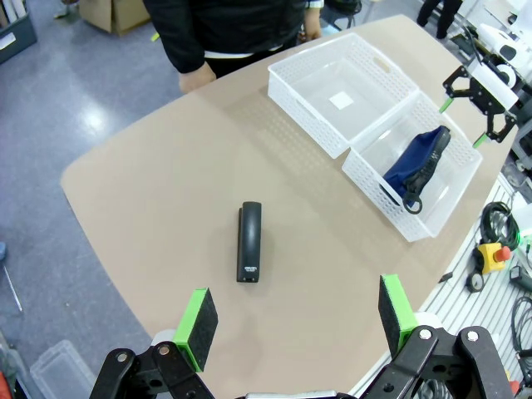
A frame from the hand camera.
the stapler at (248,242), width
I need it in m.
Approximately 0.03m.
What depth would a depth sensor at the camera report for the stapler at (248,242), in m?
Approximately 0.42m.
Please tell me how long the stapler at (248,242) is. I need it in m.
Approximately 0.12m.
